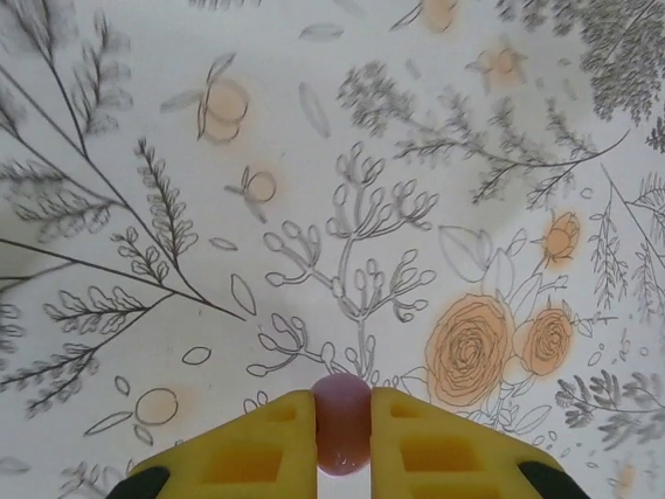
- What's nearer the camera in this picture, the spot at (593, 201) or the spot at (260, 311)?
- The spot at (260, 311)
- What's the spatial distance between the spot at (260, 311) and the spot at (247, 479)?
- 4.4 cm
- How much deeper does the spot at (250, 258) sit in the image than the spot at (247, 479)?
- 3.5 cm
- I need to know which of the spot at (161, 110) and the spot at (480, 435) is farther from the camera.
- The spot at (161, 110)
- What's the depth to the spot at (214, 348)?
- 10.7 cm
